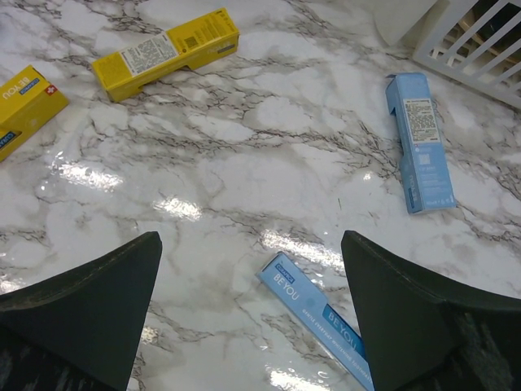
will need to grip the light blue carton at (426, 178), how wide is it
(Unit: centimeters)
4 cm
Is the breadth of the yellow Curaprox toothpaste carton at (198, 42) smaller than 9.5 cm? (yes/no)
yes
I'd like the distance from the camera to the yellow Curaprox toothpaste carton at (198, 42). (Unit: centimeters)
35 cm
What is the longest dimension of the yellow Curaprox toothpaste carton at (198, 42) in centimeters?
16 cm
Roughly how long would you say the light blue carton at (426, 178) is in centimeters?
16 cm
